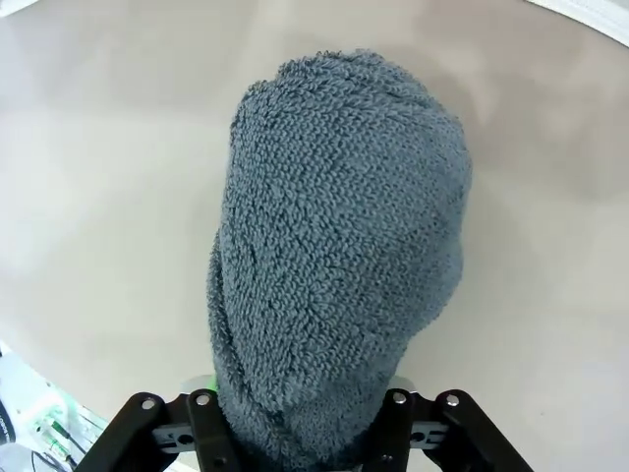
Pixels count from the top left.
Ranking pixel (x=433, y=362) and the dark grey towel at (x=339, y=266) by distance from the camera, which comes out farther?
Pixel (x=433, y=362).
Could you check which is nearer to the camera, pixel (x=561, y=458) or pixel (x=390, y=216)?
Pixel (x=390, y=216).
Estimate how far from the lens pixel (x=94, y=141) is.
17.8 centimetres.
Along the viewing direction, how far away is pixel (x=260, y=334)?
8.2 centimetres.
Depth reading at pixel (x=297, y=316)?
7.9 centimetres.
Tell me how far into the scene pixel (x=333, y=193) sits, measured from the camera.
7.7 centimetres.
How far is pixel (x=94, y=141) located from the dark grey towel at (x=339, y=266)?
18.2 centimetres.
